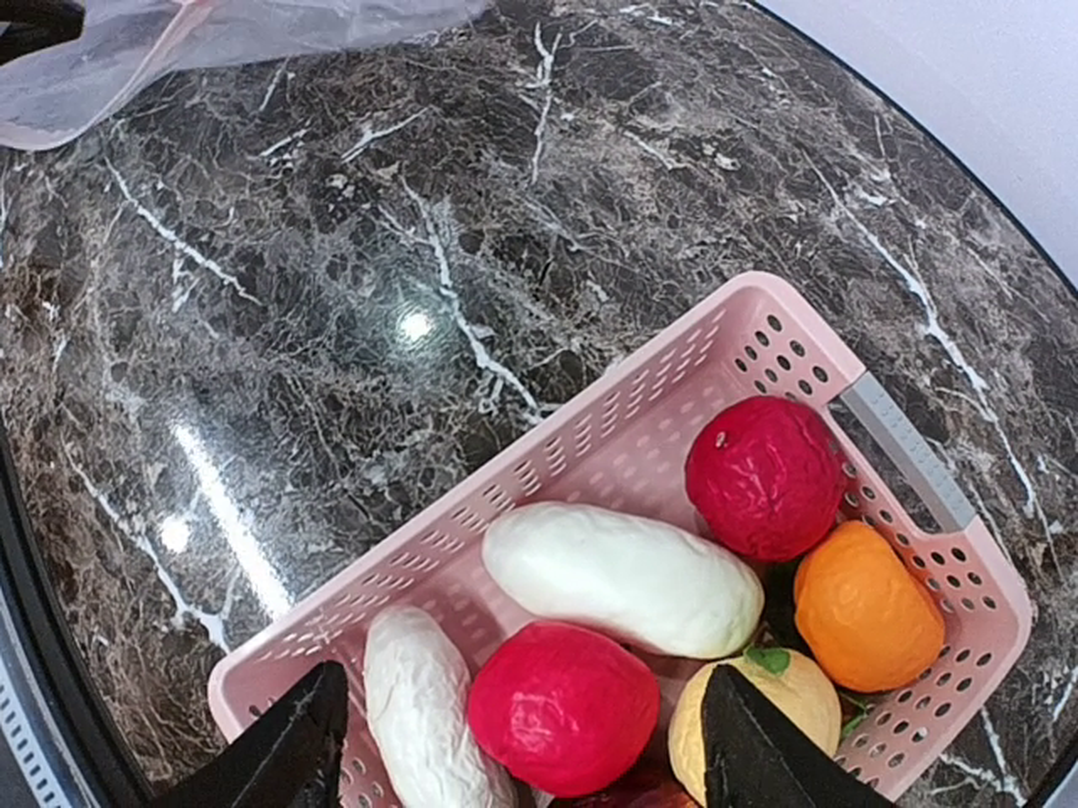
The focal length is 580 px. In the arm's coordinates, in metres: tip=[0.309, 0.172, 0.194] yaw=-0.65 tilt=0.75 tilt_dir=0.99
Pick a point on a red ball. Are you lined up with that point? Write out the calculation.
Red ball: at (563, 706)
Going straight down, the gripper lands at: (545, 635)
Gap right in the picture: about 0.007 m
Gap up in the picture: about -0.026 m
Picture right, in the arm's axes = (cos(yaw), sin(yaw)) = (cos(-0.65), sin(-0.65)) = (0.796, -0.605)
Picture up, in the arm's axes = (-sin(yaw), cos(yaw)) = (0.605, 0.796)
Move = gap right * picture right + gap up * picture up = 0.007 * (0.796, -0.605) + (-0.026) * (0.605, 0.796) = (-0.010, -0.025) m
Goal = tip + move = (0.309, 0.172) + (-0.010, -0.025) = (0.299, 0.147) m
Distance to move = sqrt((-0.010)^2 + (-0.025)^2) = 0.027 m
Lined up (within 0.02 m)? 0.027 >= 0.02, so no
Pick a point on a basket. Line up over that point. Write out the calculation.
Basket: at (612, 450)
Going straight down, the gripper lands at: (545, 635)
Gap right in the picture: about 0.033 m
Gap up in the picture: about 0.085 m
Picture right, in the arm's axes = (cos(yaw), sin(yaw)) = (cos(-0.65), sin(-0.65)) = (0.796, -0.605)
Picture up, in the arm's axes = (-sin(yaw), cos(yaw)) = (0.605, 0.796)
Move = gap right * picture right + gap up * picture up = 0.033 * (0.796, -0.605) + 0.085 * (0.605, 0.796) = (0.078, 0.048) m
Goal = tip + move = (0.309, 0.172) + (0.078, 0.048) = (0.387, 0.220) m
Distance to move = sqrt(0.078^2 + 0.048^2) = 0.092 m
Lined up before moving (within 0.02 m)? 0.092 >= 0.02, so no
